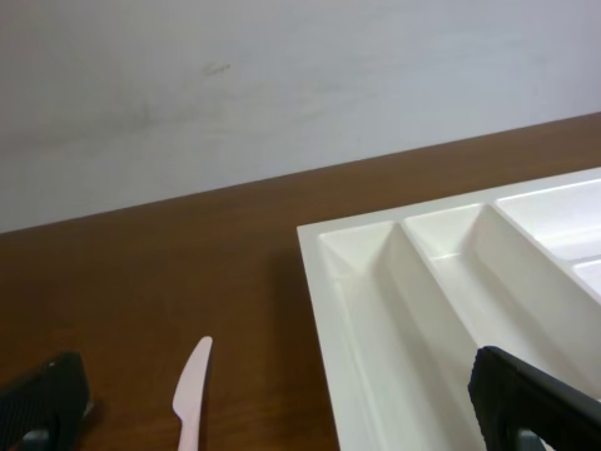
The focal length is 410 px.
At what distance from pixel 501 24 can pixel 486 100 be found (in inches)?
3.99

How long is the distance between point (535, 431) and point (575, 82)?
2.268 ft

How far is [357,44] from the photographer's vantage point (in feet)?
1.810

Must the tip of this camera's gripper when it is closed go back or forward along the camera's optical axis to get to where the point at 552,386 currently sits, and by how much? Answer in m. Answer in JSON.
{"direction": "back", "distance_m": 0.022}

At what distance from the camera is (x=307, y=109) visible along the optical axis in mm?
585

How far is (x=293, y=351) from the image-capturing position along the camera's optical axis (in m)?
0.324

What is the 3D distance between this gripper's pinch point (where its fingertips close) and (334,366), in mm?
160

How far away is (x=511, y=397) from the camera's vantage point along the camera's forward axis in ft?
0.268

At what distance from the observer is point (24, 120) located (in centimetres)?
54.9

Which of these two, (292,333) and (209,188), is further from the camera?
(209,188)

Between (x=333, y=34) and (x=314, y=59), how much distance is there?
3.9 cm

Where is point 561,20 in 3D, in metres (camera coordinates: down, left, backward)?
(-0.280, -0.356, -0.568)

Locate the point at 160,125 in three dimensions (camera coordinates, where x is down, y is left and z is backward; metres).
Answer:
(-0.142, 0.200, -0.572)

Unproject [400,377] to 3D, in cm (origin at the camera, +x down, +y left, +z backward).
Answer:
(10.7, -7.0, -28.9)

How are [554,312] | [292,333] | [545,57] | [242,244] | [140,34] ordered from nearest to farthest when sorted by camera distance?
[554,312] → [292,333] → [242,244] → [140,34] → [545,57]

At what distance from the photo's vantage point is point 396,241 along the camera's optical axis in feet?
1.218

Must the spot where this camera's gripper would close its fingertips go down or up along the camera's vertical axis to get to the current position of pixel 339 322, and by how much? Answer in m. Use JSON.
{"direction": "down", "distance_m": 0.032}

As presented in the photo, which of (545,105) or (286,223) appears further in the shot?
(545,105)

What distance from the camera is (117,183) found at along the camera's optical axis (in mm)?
603

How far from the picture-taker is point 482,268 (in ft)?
1.221

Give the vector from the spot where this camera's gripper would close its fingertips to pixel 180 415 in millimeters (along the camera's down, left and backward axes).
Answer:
(102, 80, -190)

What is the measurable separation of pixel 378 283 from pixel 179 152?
36.7 centimetres

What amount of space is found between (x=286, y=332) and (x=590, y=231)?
30.3 centimetres

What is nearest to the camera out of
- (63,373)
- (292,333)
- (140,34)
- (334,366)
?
(63,373)

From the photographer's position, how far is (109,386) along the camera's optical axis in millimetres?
320

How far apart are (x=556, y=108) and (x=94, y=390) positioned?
704 mm

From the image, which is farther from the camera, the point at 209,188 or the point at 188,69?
the point at 209,188
